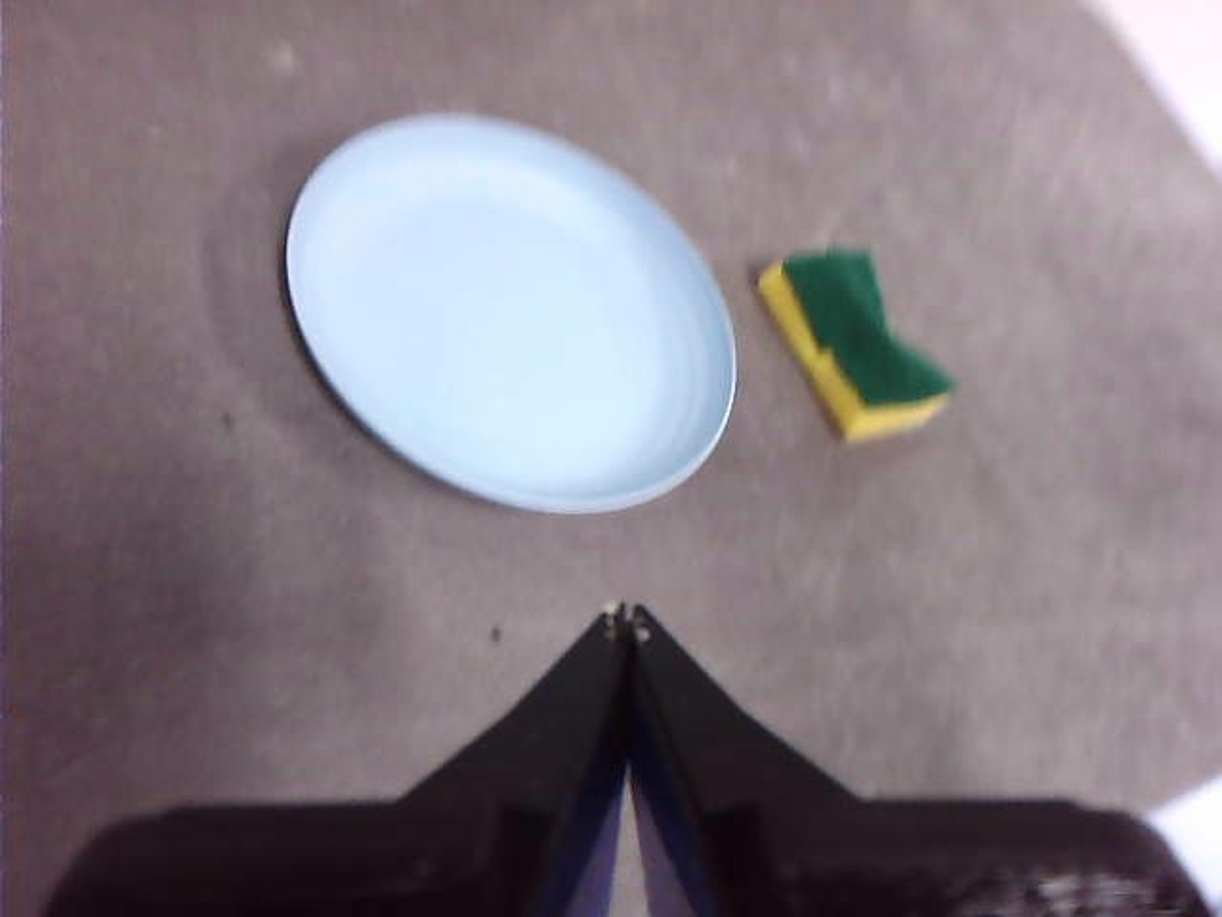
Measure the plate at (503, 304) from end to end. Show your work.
True size ≈ 20.4 cm
Edges: (306, 186), (714, 441)
Size in the image = √((714 - 306)² + (441 - 186)²) = 481 px
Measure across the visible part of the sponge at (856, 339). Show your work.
True size ≈ 11.1 cm
Edges: (804, 252), (910, 429)
Size in the image = √((910 - 804)² + (429 - 252)²) = 206 px
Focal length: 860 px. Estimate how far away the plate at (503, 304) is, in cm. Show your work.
Distance = focal length × true size / size in the image = 860 × 20.4 / 481 = 36.5 cm
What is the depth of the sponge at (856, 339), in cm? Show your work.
Distance = focal length × true size / size in the image = 860 × 11.1 / 206 = 46.3 cm
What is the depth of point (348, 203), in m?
0.37
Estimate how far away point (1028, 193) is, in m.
0.68
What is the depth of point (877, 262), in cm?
54.6
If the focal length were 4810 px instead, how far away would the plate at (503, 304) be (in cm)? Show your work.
Distance = focal length × true size / size in the image = 4810 × 20.4 / 481 = 204.0 cm
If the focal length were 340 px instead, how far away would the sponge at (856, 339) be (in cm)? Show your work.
Distance = focal length × true size / size in the image = 340 × 11.1 / 206 = 18.3 cm
